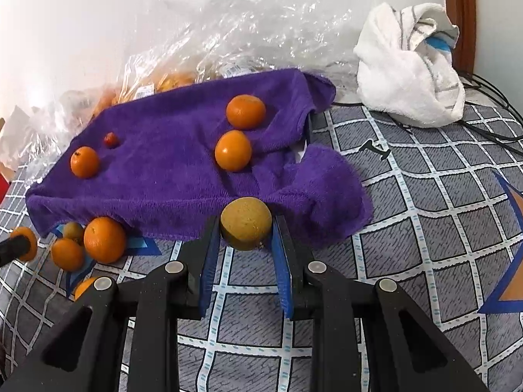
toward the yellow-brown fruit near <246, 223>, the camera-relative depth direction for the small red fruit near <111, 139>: closer
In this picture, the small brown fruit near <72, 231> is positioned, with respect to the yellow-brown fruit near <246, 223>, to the left.
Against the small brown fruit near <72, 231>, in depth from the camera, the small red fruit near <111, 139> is farther.
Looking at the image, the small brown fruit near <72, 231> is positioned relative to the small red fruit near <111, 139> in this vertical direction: down.
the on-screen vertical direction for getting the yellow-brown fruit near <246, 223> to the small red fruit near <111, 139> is up
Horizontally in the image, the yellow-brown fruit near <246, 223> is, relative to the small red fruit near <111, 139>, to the right.
